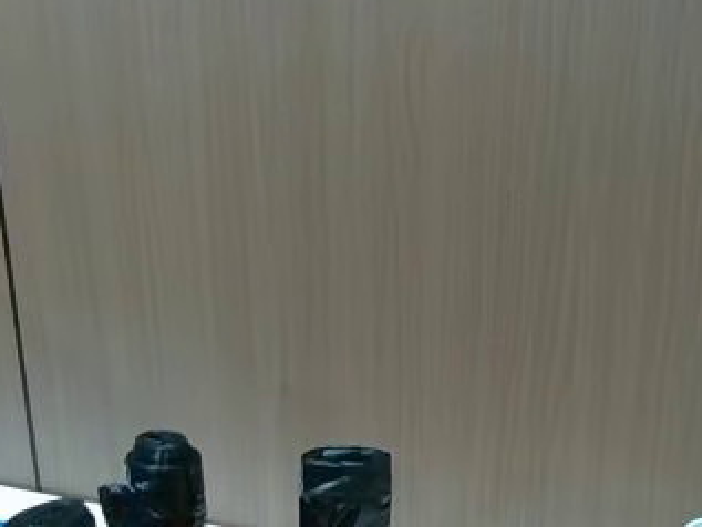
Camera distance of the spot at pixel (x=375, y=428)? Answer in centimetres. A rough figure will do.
Estimated at 62cm.
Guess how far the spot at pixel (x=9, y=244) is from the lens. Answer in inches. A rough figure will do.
Maybe 27in.
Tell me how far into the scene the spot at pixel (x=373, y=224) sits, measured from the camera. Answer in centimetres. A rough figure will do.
The depth is 59cm.
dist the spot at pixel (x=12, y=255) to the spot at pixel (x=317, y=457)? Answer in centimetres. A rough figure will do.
~38cm
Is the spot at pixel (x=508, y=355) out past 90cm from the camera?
no
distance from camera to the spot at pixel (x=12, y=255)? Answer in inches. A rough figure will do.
28in from the camera.
